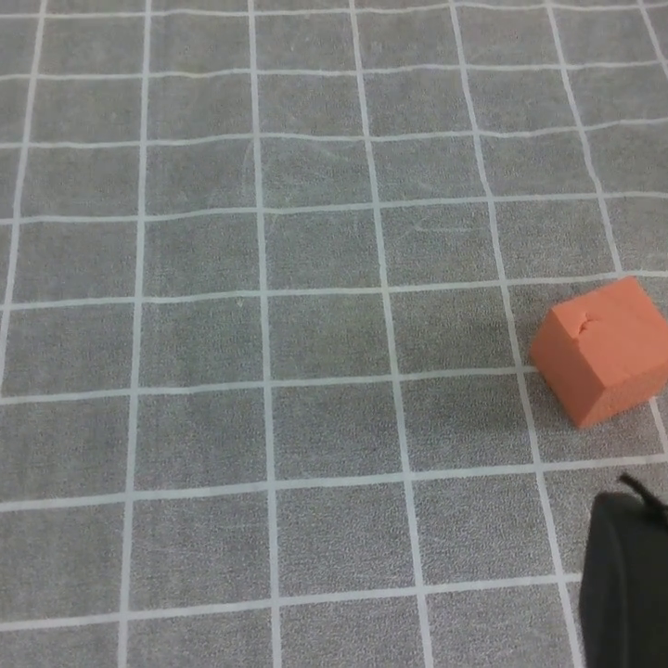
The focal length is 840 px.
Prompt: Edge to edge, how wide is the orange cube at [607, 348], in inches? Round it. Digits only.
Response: 2

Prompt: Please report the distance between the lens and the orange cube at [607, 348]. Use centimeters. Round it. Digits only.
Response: 29

